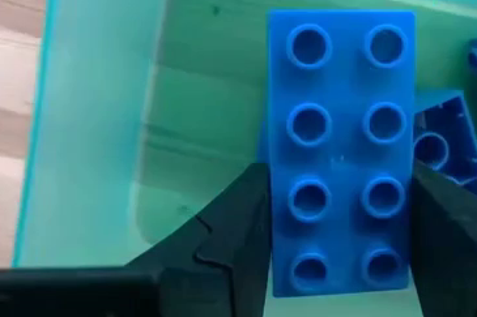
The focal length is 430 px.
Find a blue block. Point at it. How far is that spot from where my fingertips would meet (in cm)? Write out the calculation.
Where the fingertips would meet: at (335, 179), depth ≈ 10.9 cm
Blue block: at (340, 153), depth ≈ 9.0 cm
Forward = object depth − fingertip depth = 9.0 − 10.9 = -1.9 cm
Right of the fingertips ≈ -0.1 cm
Down from the fingertips ≈ -0.9 cm
Distance = √(forward² + right² + down²) = √((-1.9)² + (-0.1)² + (-0.9)²) = 2.1 cm
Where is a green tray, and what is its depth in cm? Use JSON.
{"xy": [92, 41], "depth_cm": 14.6}
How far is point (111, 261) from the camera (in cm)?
15.9
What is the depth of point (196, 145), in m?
0.159
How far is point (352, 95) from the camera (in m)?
0.089
